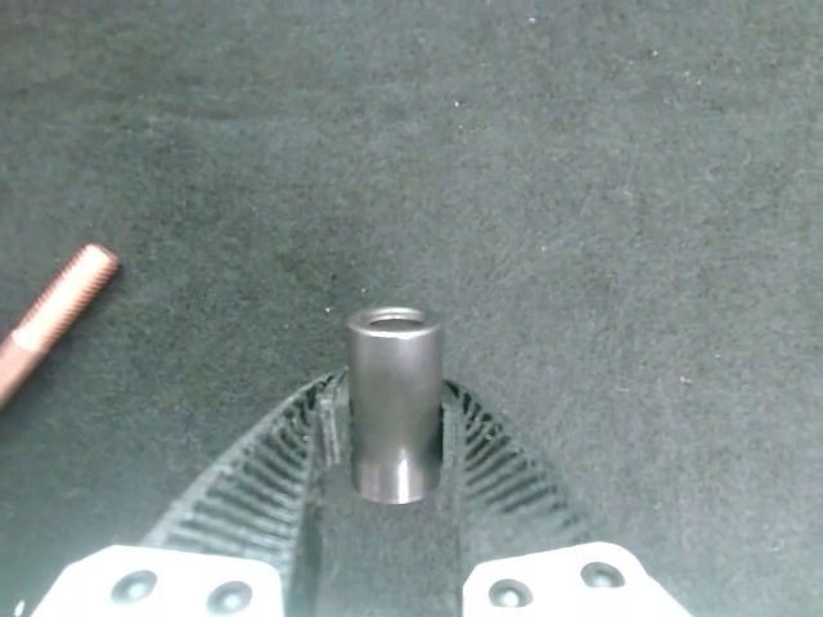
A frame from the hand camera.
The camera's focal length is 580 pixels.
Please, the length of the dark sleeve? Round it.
4 cm

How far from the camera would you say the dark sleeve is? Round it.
11 cm

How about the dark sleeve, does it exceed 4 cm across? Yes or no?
no

